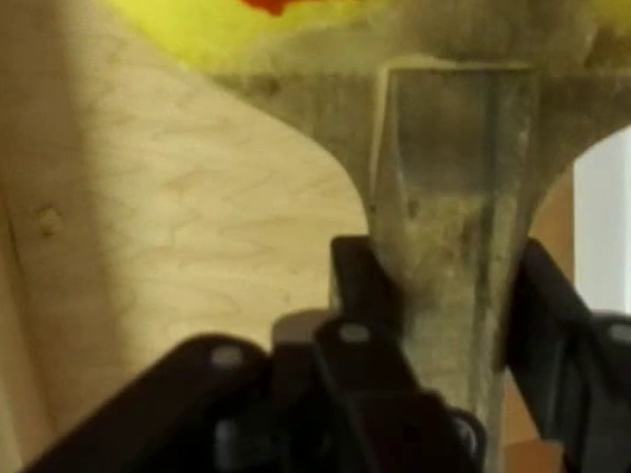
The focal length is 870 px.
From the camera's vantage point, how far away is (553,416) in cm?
14.5

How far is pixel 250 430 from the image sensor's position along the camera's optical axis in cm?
11.8

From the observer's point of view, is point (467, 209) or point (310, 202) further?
point (310, 202)

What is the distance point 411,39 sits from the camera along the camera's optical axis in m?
0.133

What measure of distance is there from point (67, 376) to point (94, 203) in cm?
9.3

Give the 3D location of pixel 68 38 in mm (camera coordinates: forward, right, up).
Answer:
(387, -112, 90)

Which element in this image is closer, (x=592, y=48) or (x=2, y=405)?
(x=592, y=48)

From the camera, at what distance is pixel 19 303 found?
0.398 meters

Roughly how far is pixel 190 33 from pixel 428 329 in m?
0.064

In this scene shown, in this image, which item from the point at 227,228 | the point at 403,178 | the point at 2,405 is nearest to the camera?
the point at 403,178

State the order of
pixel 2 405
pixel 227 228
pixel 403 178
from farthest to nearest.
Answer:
pixel 227 228 → pixel 2 405 → pixel 403 178

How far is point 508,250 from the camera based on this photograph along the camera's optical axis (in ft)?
0.481

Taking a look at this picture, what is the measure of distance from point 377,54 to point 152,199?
0.301 metres

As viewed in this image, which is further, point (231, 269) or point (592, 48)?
point (231, 269)

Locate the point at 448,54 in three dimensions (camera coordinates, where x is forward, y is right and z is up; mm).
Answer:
(134, 20, 28)

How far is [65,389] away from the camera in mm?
443

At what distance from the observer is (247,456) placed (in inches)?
4.70

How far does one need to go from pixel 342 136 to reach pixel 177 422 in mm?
59

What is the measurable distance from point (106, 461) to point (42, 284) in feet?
1.124

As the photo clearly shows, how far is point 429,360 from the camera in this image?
0.507ft

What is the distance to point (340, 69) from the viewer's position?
0.448ft

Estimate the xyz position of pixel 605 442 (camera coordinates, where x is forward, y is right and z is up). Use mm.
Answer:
(119, 38, -27)

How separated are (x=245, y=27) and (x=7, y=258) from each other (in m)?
0.291
